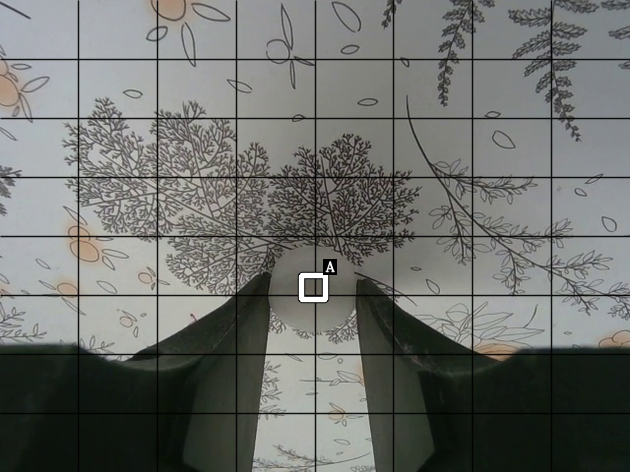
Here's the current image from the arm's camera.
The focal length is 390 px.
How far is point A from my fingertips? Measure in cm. approx 1.3 centimetres
